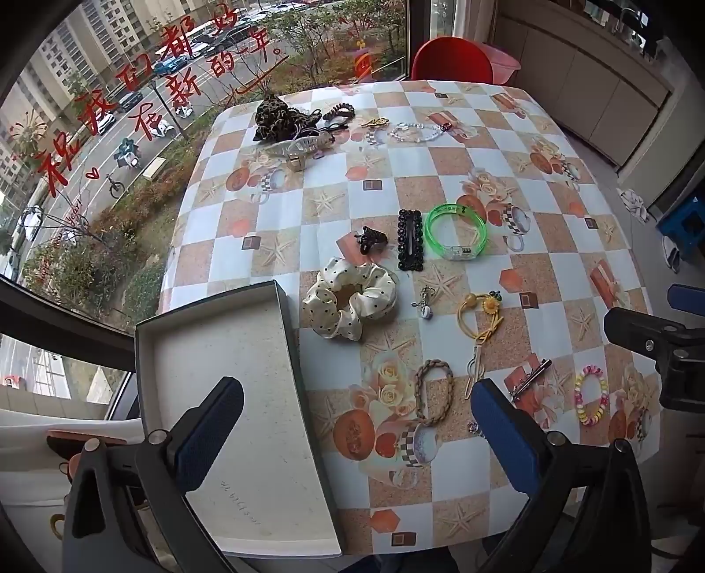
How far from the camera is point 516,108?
15.53 inches

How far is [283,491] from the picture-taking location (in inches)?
8.99

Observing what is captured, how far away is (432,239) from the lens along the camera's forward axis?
0.294 meters

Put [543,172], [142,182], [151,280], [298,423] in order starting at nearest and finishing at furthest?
[298,423] < [543,172] < [151,280] < [142,182]

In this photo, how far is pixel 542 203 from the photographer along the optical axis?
316 millimetres

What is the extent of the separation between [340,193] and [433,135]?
0.647 feet

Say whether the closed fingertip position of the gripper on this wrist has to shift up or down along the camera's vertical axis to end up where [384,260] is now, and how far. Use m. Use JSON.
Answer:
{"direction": "up", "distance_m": 0.081}

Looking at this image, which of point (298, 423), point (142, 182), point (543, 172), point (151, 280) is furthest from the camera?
point (142, 182)

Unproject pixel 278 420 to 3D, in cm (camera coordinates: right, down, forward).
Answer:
(-8.0, 12.4, 25.5)

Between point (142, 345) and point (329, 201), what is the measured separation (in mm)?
314

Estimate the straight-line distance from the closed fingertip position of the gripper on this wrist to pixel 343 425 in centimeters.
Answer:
15.3

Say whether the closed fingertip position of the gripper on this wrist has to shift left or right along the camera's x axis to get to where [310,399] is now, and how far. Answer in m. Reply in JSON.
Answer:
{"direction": "left", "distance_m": 0.046}

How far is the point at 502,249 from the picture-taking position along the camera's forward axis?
29.9 cm

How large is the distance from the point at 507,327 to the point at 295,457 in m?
0.267

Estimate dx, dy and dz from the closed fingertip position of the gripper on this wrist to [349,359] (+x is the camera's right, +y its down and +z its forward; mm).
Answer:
(-6, 25, 145)

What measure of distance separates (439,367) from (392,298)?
8.7 centimetres

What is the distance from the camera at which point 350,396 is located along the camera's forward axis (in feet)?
0.863

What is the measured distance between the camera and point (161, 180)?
1.528 m

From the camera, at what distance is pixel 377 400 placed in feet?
0.851

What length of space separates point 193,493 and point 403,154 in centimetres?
55.0

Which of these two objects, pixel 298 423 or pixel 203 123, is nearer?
pixel 298 423

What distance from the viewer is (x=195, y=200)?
0.371 metres

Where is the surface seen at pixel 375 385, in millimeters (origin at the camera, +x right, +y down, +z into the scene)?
(20, 85, 264)

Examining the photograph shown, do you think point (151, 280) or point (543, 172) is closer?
point (543, 172)

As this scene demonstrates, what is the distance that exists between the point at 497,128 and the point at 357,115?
0.858 feet

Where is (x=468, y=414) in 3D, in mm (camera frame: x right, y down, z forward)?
(116, 116, 244)

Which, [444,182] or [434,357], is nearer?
[434,357]
